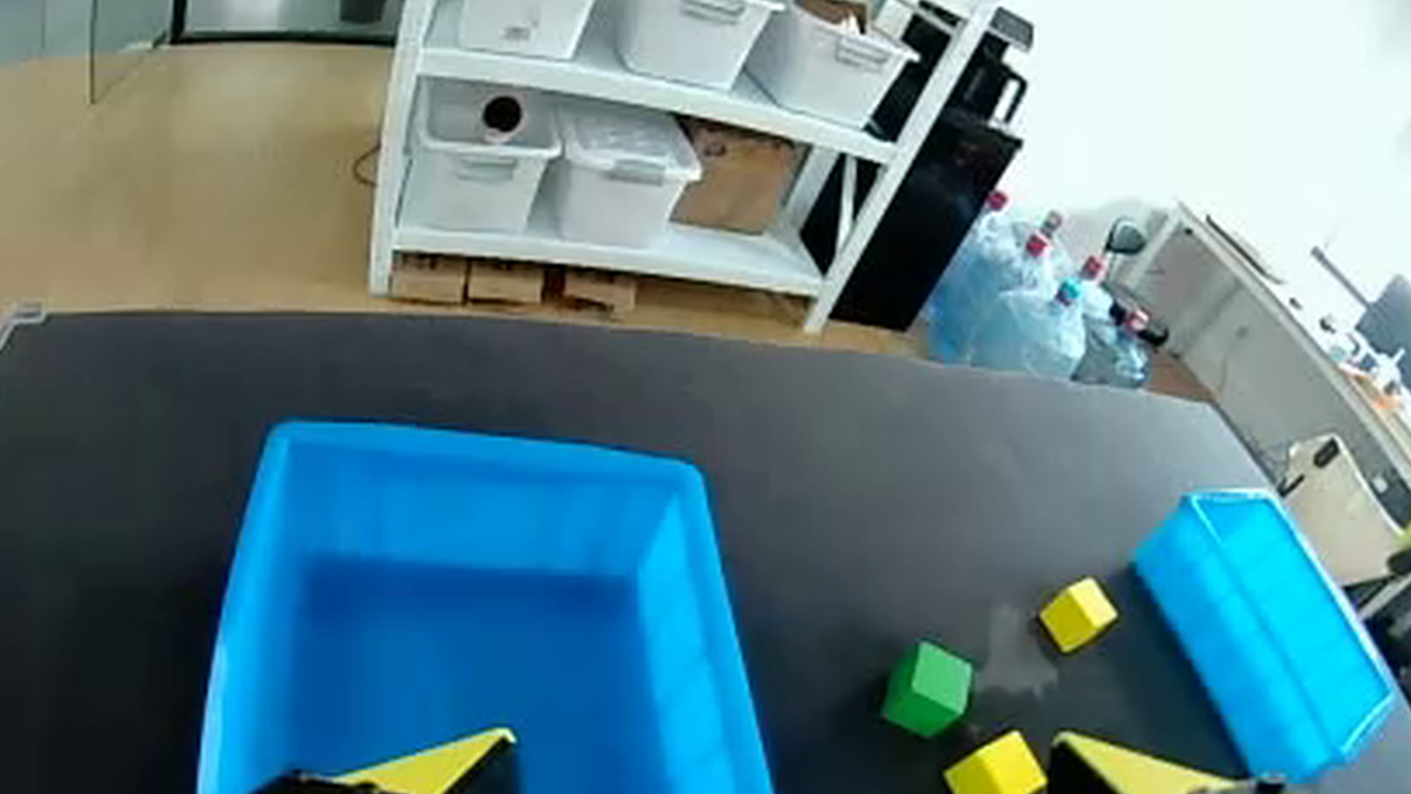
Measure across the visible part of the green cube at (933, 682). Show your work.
True span ≈ 4.1 cm
Edges: (909, 731), (948, 653)
Apparent span = √((948 - 909)² + (731 - 653)²) = 87 px
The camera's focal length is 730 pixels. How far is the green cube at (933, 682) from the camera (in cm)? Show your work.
Distance = focal length × true span / apparent span = 730 × 4.1 / 87 = 34.4 cm
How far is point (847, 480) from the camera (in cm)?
43.7
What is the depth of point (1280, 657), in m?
0.401
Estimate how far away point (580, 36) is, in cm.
116.2
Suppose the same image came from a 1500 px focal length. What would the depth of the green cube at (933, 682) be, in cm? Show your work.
Distance = focal length × true span / apparent span = 1500 × 4.1 / 87 = 70.7 cm
